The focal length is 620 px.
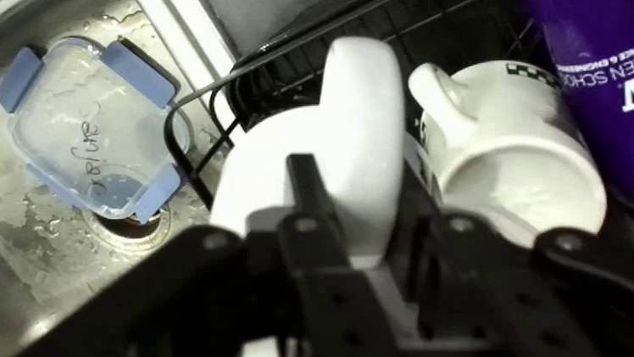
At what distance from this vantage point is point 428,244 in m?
0.136

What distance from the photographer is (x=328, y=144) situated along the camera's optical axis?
160 mm

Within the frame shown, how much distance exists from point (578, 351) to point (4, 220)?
743mm

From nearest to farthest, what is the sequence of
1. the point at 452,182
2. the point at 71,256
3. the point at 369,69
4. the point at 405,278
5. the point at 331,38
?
the point at 405,278
the point at 369,69
the point at 452,182
the point at 331,38
the point at 71,256

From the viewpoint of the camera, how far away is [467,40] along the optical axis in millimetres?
372

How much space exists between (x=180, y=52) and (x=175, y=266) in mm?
344

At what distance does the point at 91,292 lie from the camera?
756mm

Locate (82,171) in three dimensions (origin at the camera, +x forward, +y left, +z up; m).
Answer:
(0.651, 0.254, 0.007)

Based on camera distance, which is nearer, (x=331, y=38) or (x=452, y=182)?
(x=452, y=182)

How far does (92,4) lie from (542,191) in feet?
1.417

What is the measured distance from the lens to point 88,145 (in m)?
0.634

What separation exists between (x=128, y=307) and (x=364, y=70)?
100 millimetres

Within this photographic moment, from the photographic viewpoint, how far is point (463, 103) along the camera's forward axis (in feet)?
1.065

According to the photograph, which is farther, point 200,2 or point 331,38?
point 200,2

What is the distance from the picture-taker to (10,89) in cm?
60.5

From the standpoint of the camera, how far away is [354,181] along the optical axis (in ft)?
0.504

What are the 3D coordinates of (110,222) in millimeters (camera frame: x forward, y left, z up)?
(692, 235, -51)

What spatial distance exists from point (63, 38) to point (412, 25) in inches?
14.53

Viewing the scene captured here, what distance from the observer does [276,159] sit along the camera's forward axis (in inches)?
7.42

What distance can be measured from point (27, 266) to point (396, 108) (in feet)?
2.311

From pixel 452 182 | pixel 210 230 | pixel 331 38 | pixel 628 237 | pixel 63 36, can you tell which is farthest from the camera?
pixel 63 36

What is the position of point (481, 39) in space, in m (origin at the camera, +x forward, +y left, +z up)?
(0.371, -0.095, 0.081)

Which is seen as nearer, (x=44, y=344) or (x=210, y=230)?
(x=44, y=344)
